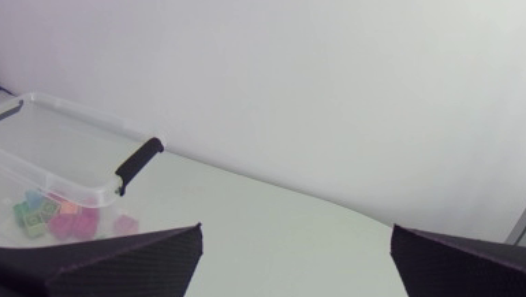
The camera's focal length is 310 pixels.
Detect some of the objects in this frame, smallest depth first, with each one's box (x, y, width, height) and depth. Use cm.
pink block: [48, 214, 27, 27]; 36.1 cm
green block: [38, 197, 22, 25]; 37.8 cm
pink block: [72, 215, 26, 26]; 39.8 cm
pink block: [113, 215, 26, 20]; 44.5 cm

